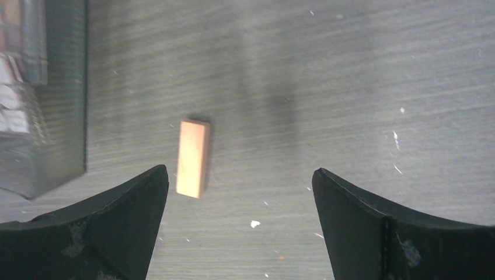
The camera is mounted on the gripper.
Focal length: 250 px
The lateral correction needed for the peach sponge block seen at column 193, row 159 is to the left.
Looking down the gripper's axis, the fingertips are behind the peach sponge block seen at column 193, row 159 by 2.4 in.
